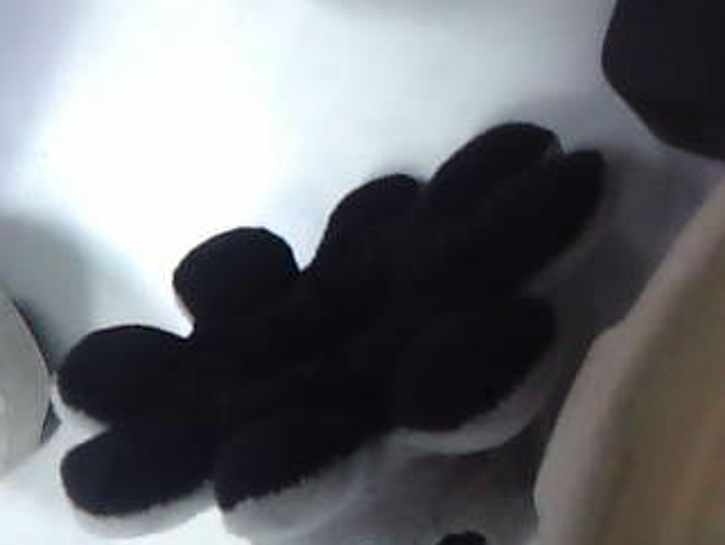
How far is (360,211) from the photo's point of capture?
189 millimetres

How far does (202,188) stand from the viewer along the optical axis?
222 mm

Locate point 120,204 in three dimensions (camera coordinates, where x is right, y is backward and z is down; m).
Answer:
(-0.055, -0.232, -0.015)

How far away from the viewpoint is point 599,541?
11.8cm

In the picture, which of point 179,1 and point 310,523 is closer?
point 310,523

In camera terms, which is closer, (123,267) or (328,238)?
(328,238)

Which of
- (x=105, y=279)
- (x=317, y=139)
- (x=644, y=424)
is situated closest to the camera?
(x=644, y=424)

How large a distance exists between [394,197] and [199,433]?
62mm

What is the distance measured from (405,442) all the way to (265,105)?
4.07 inches

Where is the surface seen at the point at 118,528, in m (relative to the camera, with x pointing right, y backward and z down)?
(-0.034, -0.142, 0.036)

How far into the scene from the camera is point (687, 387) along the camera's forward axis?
0.13 m

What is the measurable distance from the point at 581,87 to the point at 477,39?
0.02 meters

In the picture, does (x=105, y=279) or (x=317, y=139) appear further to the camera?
(x=105, y=279)

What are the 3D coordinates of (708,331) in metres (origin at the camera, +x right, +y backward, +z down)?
(0.041, -0.124, 0.007)

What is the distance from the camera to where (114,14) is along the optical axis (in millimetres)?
235

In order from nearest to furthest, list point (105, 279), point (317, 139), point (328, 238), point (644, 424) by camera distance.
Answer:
point (644, 424)
point (328, 238)
point (317, 139)
point (105, 279)

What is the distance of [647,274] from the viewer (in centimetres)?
18.0

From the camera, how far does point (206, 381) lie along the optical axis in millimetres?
158

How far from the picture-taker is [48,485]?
0.24 m

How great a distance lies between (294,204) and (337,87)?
2.5cm

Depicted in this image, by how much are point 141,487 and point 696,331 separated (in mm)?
77

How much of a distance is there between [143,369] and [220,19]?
3.66 inches

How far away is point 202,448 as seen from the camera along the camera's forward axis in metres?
0.15
